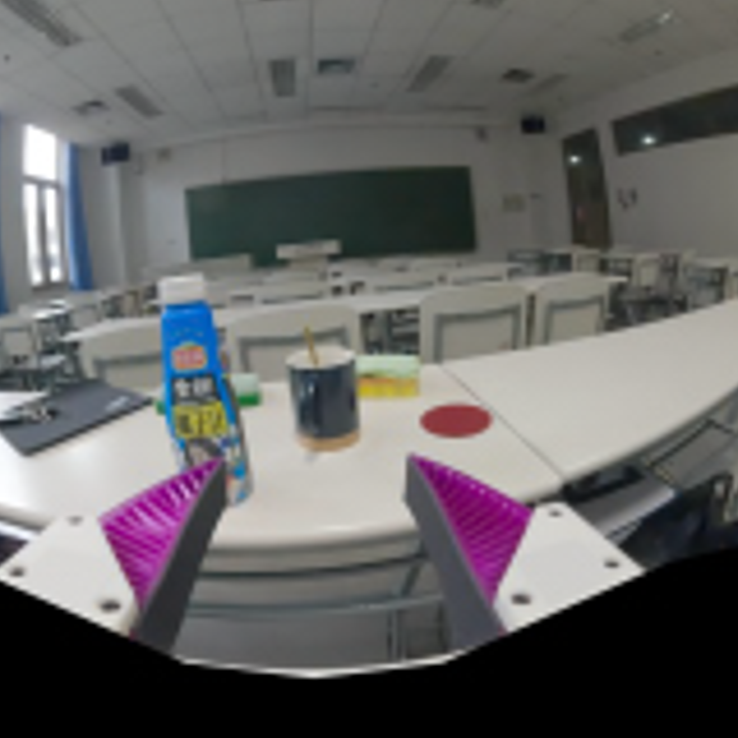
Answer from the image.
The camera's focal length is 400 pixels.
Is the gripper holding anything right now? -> No, the gripper is open and isn't holding anything.
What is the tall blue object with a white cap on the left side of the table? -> A plastic bottle
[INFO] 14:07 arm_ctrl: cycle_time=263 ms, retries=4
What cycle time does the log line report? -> The log line reports a cycle time of 263 ms.
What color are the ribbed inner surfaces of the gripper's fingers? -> They are bright purple.
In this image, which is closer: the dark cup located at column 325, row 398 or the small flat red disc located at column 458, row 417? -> the dark cup
